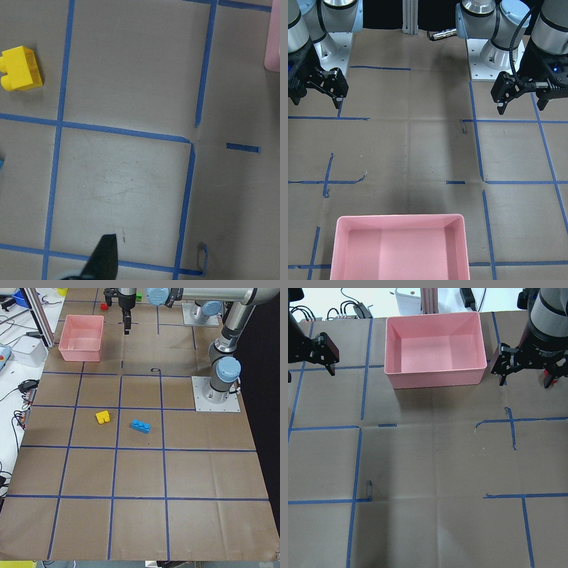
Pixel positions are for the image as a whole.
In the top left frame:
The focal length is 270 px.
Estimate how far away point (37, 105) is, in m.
0.48
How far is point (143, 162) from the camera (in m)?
0.48
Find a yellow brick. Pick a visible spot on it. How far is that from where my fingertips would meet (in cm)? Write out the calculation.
Where the fingertips would meet: pixel (201, 238), depth: about 16.0 cm
Yellow brick: pixel (18, 69), depth: about 44.1 cm
Forward = object depth - fingertip depth = 44.1 - 16.0 = 28.1 cm
Right of the fingertips: about -27.7 cm
Down from the fingertips: about -17.4 cm
Total distance = sqrt(forward^2 + right^2 + down^2) = sqrt(28.1^2 + (-27.7)^2 + (-17.4)^2) = 43.1 cm
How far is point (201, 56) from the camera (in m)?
0.47
